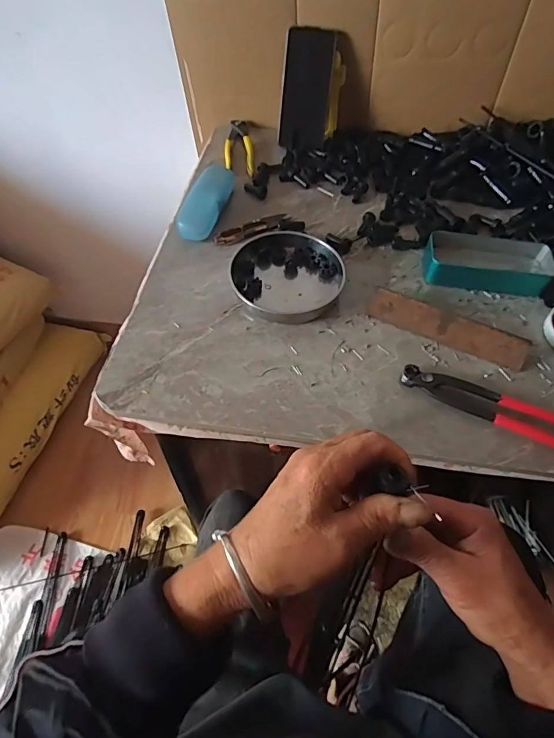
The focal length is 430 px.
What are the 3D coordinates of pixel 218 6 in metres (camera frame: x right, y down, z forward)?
(-0.090, -0.563, 0.670)

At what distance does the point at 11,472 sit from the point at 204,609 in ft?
3.65

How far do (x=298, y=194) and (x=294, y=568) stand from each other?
586 millimetres

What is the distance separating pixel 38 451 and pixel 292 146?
1.02m

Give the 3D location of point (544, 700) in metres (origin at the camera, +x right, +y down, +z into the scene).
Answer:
(0.167, 0.208, 0.272)

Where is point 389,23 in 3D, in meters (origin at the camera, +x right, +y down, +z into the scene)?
(0.171, -0.525, 0.655)

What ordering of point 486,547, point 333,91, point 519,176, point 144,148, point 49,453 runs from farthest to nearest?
1. point 49,453
2. point 144,148
3. point 333,91
4. point 519,176
5. point 486,547

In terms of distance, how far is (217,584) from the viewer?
237 millimetres

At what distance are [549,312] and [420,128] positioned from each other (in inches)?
16.73

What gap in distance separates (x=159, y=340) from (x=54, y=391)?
0.90 m

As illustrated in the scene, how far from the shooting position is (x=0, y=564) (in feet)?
3.51

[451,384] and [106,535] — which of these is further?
[106,535]

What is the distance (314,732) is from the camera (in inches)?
16.15

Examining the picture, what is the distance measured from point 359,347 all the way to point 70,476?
101.2 centimetres

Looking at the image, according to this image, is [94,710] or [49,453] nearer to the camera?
[94,710]

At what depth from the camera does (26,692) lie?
0.746 ft

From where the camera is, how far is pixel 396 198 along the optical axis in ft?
2.16

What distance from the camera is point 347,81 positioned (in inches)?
28.42

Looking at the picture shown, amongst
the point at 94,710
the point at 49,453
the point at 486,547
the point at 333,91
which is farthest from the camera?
the point at 49,453

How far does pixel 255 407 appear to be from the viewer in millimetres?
452

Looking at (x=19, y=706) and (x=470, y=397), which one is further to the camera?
(x=470, y=397)

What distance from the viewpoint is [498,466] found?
42.2 cm

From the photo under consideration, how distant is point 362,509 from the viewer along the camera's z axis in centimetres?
25.2
